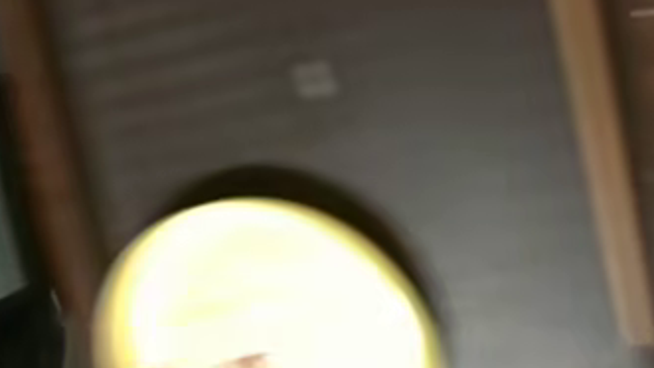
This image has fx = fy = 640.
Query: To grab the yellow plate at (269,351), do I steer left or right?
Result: left
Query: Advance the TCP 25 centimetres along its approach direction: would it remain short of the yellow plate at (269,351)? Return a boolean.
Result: False
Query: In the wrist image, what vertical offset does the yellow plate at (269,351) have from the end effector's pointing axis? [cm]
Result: down: 19.1
